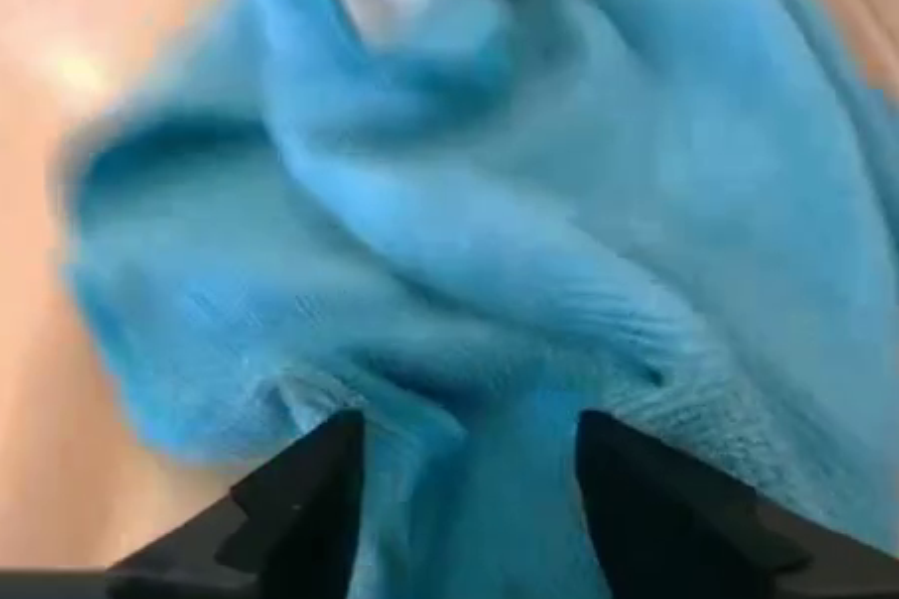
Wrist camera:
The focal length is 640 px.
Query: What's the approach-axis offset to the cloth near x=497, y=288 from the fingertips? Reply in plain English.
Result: Something like 3.3 cm.
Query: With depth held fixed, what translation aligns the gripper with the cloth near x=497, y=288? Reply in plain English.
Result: Just 0.7 cm to the right and 1.7 cm up.
